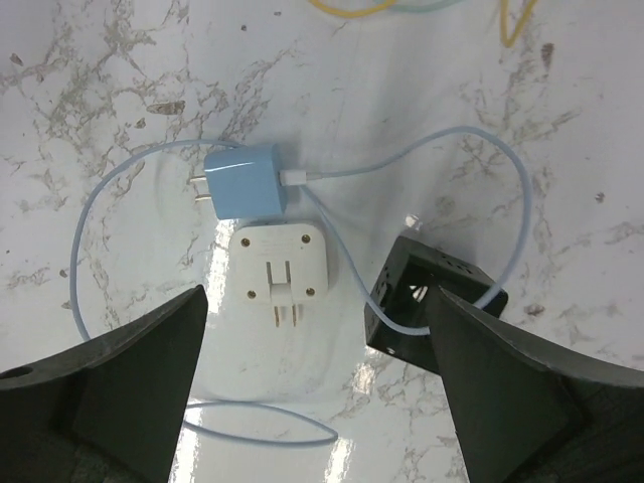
the pale blue plug width (real) ... 1.7 inches
the pale blue plug distance from viewpoint ... 9.2 inches
the white adapter width (real) ... 2.6 inches
